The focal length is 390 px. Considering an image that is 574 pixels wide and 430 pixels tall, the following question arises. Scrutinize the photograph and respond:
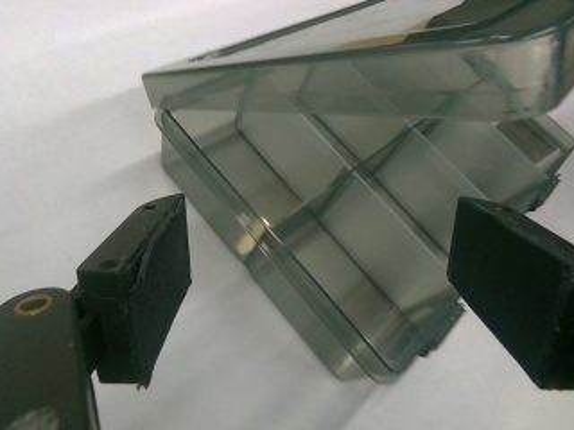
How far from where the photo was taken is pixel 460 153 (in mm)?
226

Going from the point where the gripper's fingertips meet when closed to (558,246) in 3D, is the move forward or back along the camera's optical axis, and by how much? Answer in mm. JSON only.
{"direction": "back", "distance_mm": 36}

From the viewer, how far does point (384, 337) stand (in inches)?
6.83

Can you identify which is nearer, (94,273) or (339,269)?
(94,273)

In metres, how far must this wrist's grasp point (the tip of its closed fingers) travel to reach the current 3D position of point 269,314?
0.064

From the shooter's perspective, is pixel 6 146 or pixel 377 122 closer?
pixel 6 146

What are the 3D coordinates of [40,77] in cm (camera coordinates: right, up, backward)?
(-11.8, 6.6, -18.2)

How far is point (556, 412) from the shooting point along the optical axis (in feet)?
0.609

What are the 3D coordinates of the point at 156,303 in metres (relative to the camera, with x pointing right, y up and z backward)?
(-0.026, -0.018, -0.077)

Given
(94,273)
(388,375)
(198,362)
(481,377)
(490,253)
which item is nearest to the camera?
(94,273)

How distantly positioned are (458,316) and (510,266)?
7.6 cm

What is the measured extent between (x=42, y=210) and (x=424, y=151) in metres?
0.170

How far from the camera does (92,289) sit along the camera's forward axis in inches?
2.49

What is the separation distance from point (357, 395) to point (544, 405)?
9.7cm

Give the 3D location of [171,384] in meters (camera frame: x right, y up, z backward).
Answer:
(-0.042, -0.062, -0.140)

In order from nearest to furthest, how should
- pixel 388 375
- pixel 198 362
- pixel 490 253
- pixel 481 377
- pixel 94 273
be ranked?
1. pixel 94 273
2. pixel 490 253
3. pixel 388 375
4. pixel 198 362
5. pixel 481 377

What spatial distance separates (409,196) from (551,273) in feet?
0.446

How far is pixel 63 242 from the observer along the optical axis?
0.494 feet

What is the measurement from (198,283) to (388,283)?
0.085 m

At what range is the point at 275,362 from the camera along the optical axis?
6.12 inches

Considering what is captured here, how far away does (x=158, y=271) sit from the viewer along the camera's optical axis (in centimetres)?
7.8

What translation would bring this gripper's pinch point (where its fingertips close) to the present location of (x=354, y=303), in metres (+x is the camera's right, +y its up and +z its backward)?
(0.022, -0.034, -0.065)

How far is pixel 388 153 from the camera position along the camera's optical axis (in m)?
0.196

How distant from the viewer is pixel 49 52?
190 millimetres

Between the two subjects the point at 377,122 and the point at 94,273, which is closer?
the point at 94,273

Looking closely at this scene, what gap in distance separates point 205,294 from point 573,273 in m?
0.125

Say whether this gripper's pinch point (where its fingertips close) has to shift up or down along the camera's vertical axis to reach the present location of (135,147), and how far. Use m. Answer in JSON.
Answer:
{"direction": "up", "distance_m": 0.038}
